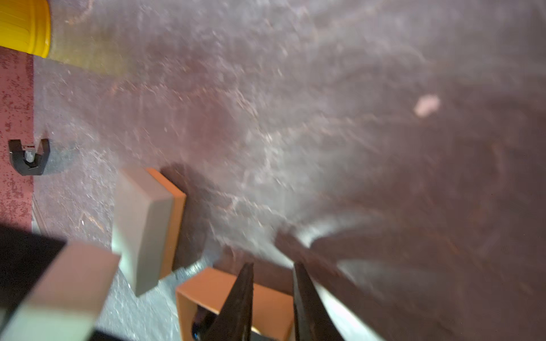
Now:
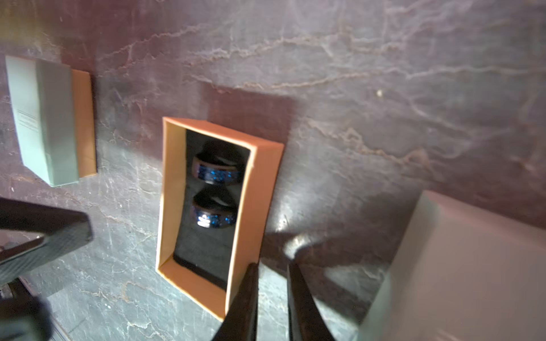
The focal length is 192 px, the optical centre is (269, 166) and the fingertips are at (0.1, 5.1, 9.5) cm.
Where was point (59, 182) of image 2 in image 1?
[139, 292]
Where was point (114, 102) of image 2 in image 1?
[205, 230]
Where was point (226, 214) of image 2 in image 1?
out of view
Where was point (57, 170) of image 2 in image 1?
[141, 282]
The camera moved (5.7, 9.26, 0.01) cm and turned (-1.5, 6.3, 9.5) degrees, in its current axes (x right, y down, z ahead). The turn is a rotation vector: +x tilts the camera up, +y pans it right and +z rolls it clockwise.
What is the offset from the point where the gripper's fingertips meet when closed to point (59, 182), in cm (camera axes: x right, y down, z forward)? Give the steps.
Same point in image 1: (139, 292)
Lens distortion: small
Without the rotation = (139, 292) rotated by (1.5, -6.3, -9.5) degrees = (133, 317)
Parallax in y = 317 − 182 = 135 px
Pixels from centre = 317 − 166 = 151 px
Depth = (focal length × move down − pixels from centre × move ahead) / parallax = (192 × 9.26 − 151 × 0.01) / 135 = (1777.92 − 1.51) / 135 = 1776.41 / 135 = 13.2 cm
Right of the camera = (x − centre x) × depth / focal length = (59 − 269) × 13.2 / 192 = -14.4 cm
Down from the camera = (y − centre y) × depth / focal length = (182 − 166) × 13.2 / 192 = 1.1 cm
From the fingertips = (right, down, depth) − fingertips = (-14.4, 1.1, 13.2) − (0.1, 5.1, 9.5) = (-14.5, -4.0, 3.7) cm
Would closing now pinch that exact spot? no
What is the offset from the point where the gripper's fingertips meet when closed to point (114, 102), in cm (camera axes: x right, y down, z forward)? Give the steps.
Same point in image 1: (205, 230)
Lens distortion: small
Without the rotation = (205, 230) rotated by (1.5, -6.3, -9.5) degrees = (193, 239)
Parallax in y = 239 − 102 = 137 px
Pixels from centre = 239 − 166 = 73 px
Depth = (focal length × move down − pixels from centre × move ahead) / parallax = (192 × 9.26 − 73 × 0.01) / 137 = (1777.92 − 0.73) / 137 = 1777.19 / 137 = 13.0 cm
Right of the camera ≈ -10.5 cm
Down from the camera ≈ -4.1 cm
From the fingertips = (right, down, depth) − fingertips = (-10.5, -4.1, 13.0) − (0.1, 5.1, 9.5) = (-10.6, -9.2, 3.5) cm
Would closing now pinch that exact spot? no
